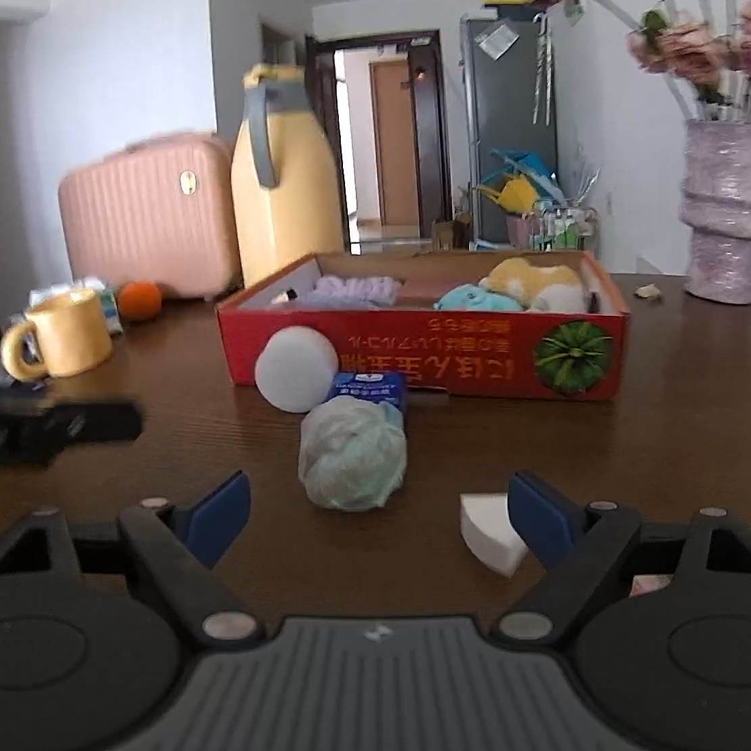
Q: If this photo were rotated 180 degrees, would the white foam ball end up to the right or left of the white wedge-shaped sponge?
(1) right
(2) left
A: (1) right
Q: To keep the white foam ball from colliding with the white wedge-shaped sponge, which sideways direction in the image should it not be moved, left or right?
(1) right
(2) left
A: (1) right
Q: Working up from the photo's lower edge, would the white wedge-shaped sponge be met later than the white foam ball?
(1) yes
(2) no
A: (2) no
